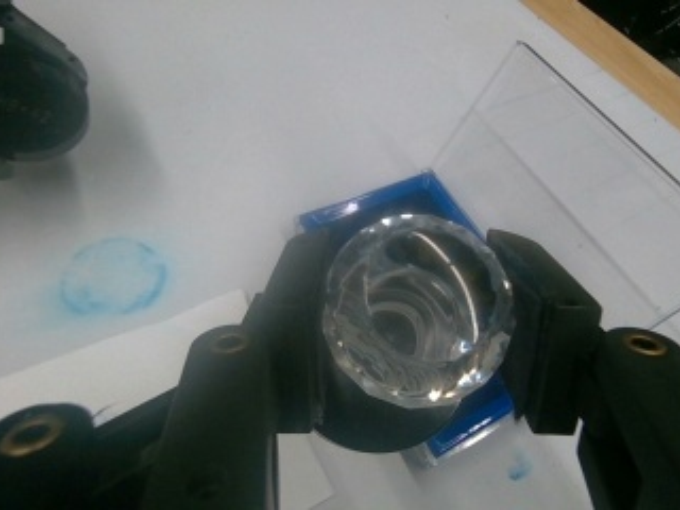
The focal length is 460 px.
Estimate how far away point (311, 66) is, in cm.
33.5
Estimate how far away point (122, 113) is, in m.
0.29
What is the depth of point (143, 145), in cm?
27.5
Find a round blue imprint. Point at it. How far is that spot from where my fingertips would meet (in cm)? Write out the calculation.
Where the fingertips would meet: at (407, 281), depth ~ 11.2 cm
Round blue imprint: at (113, 279), depth ~ 22.7 cm
Ahead = object depth - fingertip depth = 22.7 - 11.2 = 11.5 cm
Right of the fingertips ~ -13.5 cm
Down from the fingertips ~ 0.6 cm
Straight-line distance = sqrt(ahead**2 + right**2 + down**2) = sqrt(11.5**2 + (-13.5)**2 + 0.6**2) = 17.7 cm
